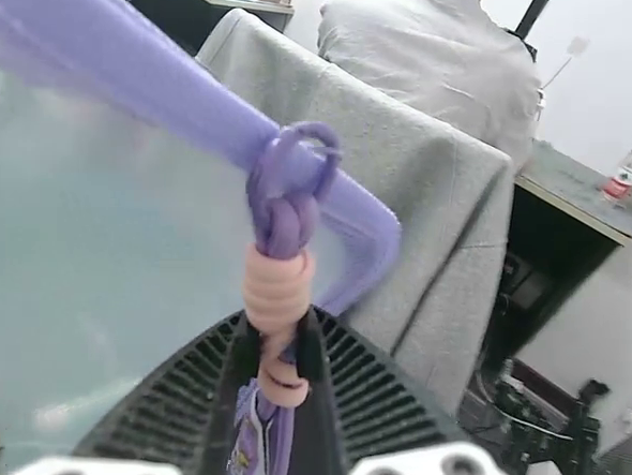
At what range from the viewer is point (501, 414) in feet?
5.32

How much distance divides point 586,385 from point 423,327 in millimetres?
1346

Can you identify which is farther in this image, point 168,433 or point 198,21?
point 198,21

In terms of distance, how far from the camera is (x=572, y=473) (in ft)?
4.22

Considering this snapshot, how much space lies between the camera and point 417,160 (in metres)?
0.57

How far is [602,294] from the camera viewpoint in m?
1.70

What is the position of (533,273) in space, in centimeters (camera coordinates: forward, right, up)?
(184.5, 81.8, -13.7)

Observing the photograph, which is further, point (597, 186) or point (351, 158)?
point (597, 186)

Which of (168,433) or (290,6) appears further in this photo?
(290,6)

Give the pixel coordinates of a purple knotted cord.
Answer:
(288,192)

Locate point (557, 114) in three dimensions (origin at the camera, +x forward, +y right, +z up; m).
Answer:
(1.946, 0.955, 0.488)

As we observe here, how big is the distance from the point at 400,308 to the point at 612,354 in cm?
139.1

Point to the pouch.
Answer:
(100,232)

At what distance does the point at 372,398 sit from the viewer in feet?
0.32

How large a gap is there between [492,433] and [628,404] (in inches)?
15.43

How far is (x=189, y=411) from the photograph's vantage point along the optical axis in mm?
94

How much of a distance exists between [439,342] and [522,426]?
1.15 m

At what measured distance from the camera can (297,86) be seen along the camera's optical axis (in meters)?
0.63

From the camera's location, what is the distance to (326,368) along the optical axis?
0.11 m
